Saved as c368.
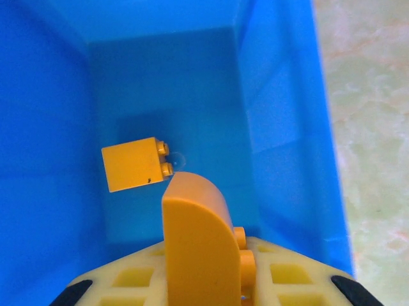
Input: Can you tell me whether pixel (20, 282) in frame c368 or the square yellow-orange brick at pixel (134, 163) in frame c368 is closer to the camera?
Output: pixel (20, 282) in frame c368
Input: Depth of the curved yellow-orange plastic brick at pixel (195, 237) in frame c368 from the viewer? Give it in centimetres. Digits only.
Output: 6.2
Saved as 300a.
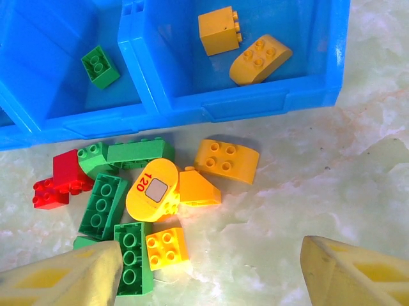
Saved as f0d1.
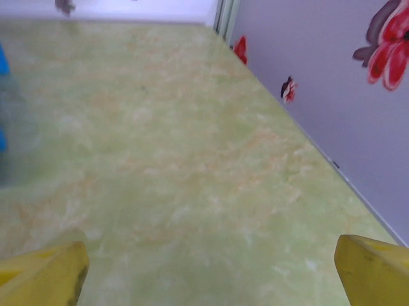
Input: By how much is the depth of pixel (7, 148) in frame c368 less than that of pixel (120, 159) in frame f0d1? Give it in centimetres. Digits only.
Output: 13.7
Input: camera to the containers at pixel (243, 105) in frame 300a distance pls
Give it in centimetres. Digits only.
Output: 22.0
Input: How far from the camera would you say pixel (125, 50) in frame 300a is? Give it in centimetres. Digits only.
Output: 19.4
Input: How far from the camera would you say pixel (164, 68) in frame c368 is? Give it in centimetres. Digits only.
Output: 21.1
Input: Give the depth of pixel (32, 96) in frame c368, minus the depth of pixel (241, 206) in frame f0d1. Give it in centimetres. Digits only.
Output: -10.4
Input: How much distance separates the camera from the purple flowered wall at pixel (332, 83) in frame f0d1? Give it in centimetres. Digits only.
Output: 35.8
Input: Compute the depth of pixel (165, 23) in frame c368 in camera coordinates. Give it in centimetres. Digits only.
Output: 19.9
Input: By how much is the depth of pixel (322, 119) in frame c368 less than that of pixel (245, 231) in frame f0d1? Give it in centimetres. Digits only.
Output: 12.3
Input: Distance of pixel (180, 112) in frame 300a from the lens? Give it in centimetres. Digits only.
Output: 22.7
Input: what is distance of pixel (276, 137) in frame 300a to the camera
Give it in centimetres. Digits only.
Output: 24.9
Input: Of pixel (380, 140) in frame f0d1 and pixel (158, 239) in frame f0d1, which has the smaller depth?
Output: pixel (158, 239) in frame f0d1
